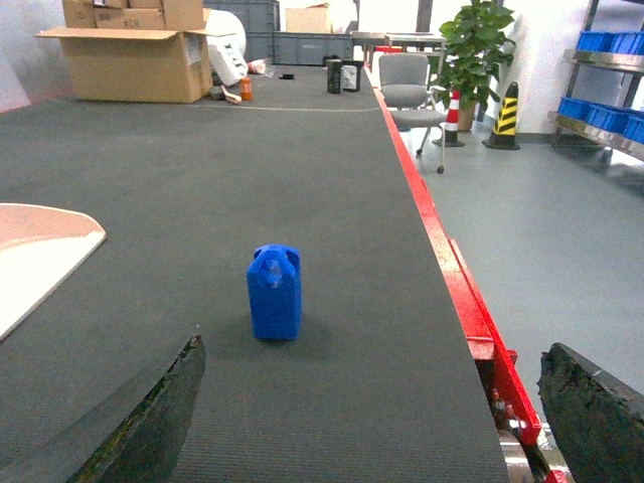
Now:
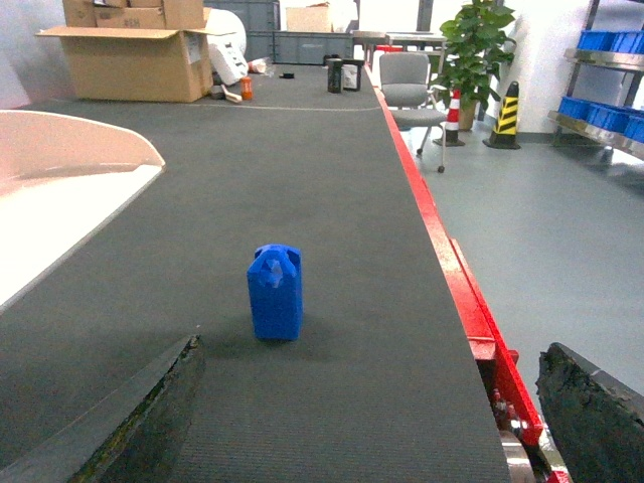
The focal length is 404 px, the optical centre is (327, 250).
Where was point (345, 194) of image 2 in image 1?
[344, 195]
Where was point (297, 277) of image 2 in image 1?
[296, 277]
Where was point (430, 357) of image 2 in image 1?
[429, 357]
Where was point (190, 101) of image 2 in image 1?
[190, 101]
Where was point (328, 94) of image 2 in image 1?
[328, 94]
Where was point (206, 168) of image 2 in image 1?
[206, 169]
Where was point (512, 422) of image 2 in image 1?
[511, 421]
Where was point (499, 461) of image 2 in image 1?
[498, 460]
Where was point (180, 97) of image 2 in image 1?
[180, 98]
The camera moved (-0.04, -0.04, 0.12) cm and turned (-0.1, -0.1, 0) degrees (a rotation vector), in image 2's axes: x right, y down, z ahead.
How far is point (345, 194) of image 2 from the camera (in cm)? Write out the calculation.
Match in image 1: (344, 195)
Lens distortion: small
With the camera's turn undone = (344, 195) rotated by (0.1, 0.1, 0) degrees = (345, 194)
Disparity in x = 345 - 345 = 0 px, too small to triangulate
Estimated depth ≈ 77.9 cm
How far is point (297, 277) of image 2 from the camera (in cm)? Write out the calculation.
Match in image 1: (296, 277)
Lens distortion: small
With the camera's turn undone = (296, 277) rotated by (0.1, 0.1, 0) degrees = (297, 276)
Disparity in y = 276 - 277 = -1 px, too small to triangulate
Estimated depth ≈ 38.7 cm
